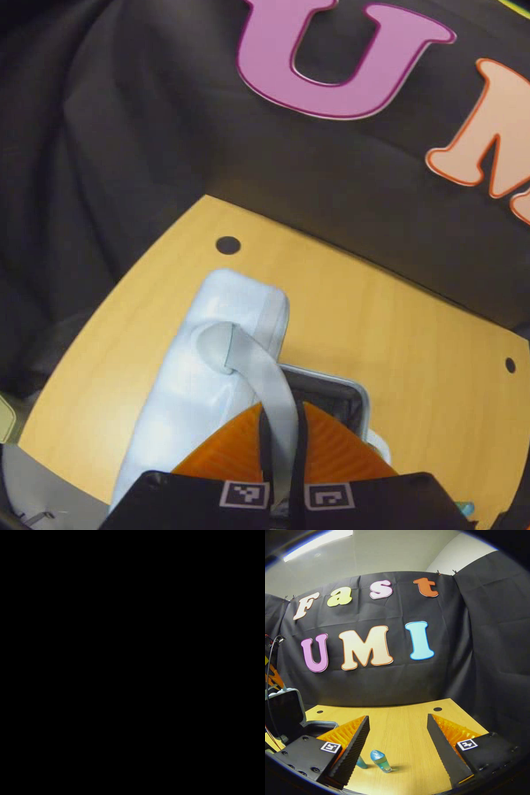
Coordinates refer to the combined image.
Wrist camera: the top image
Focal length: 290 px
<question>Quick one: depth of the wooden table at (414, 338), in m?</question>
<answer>Somewhere near 0.522 m.</answer>
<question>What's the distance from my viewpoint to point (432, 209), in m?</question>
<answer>Roughly 0.424 m from the viewpoint.</answer>
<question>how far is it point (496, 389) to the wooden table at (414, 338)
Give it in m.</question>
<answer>It's about 0.299 m.</answer>
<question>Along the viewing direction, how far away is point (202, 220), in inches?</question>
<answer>Approximately 24.8 in.</answer>
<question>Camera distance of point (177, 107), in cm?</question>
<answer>Somewhere near 50.3 cm.</answer>
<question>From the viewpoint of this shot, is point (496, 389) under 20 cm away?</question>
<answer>No.</answer>
